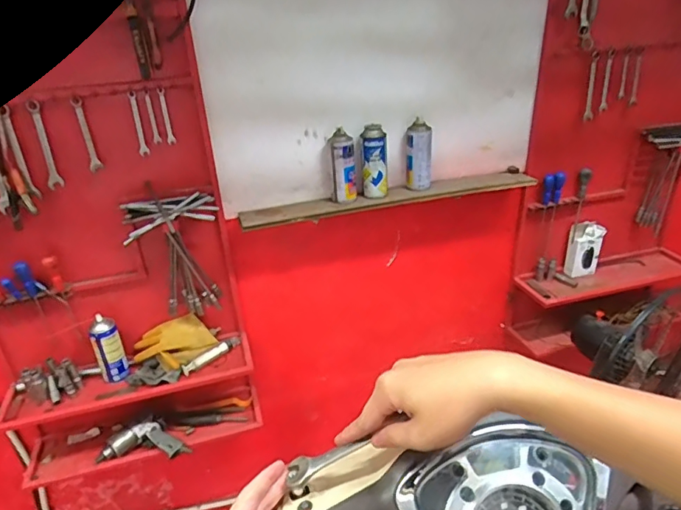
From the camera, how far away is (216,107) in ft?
3.715

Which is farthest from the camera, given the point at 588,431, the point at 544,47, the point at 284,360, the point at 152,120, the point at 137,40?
the point at 284,360

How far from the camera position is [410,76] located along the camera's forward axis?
1.223 meters

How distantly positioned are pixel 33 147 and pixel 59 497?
102.6 cm

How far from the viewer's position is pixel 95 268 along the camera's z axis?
3.915 feet

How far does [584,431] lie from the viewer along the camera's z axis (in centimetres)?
35.4

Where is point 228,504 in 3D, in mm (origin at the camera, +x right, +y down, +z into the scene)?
(-358, 794, 1610)

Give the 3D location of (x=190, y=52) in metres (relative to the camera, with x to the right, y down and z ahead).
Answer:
(-0.315, -0.424, 1.060)

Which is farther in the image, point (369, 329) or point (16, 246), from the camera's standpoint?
point (369, 329)

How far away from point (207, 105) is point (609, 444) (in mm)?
1021

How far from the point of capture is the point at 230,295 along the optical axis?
1.319 meters

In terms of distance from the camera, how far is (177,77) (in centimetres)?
107.1

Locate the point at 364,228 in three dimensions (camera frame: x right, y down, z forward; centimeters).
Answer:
(6.4, -7.0, 134.4)

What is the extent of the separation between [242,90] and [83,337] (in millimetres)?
727

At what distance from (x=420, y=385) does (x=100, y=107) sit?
95.3cm

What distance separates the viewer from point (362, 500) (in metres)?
0.447

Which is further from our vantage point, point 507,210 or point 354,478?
point 507,210

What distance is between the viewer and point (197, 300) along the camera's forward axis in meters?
1.263

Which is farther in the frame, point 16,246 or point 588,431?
point 16,246

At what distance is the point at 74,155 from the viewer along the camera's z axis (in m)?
1.064

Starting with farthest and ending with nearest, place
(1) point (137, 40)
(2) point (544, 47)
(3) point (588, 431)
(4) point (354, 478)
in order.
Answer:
(2) point (544, 47) → (1) point (137, 40) → (4) point (354, 478) → (3) point (588, 431)

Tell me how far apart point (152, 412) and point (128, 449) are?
4.31 inches

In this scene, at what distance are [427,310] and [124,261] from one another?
0.888 m
